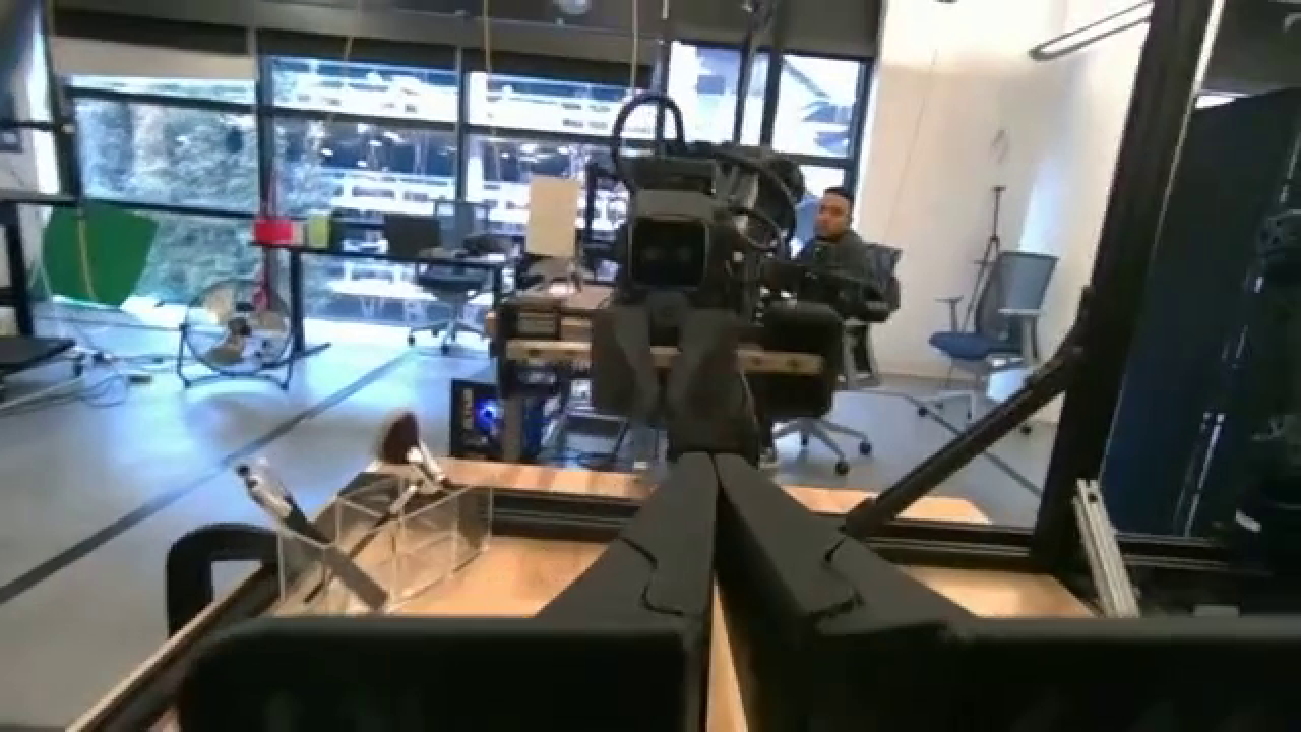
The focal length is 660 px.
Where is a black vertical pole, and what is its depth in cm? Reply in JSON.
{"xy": [1082, 417], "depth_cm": 63.9}
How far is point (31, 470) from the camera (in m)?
2.471
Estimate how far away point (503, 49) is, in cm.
408.8
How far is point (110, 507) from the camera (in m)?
2.283
